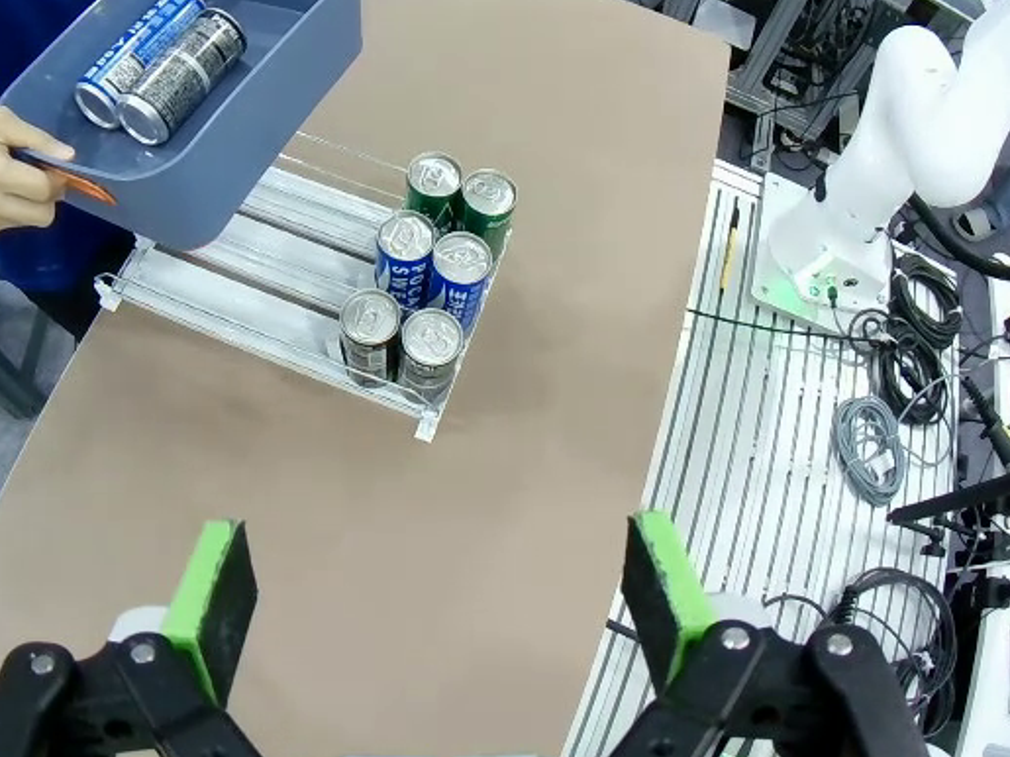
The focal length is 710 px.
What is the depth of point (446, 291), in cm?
61.3
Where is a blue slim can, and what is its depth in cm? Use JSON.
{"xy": [461, 255], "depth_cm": 60.3}
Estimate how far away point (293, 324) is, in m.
0.710
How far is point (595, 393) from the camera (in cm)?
71.5
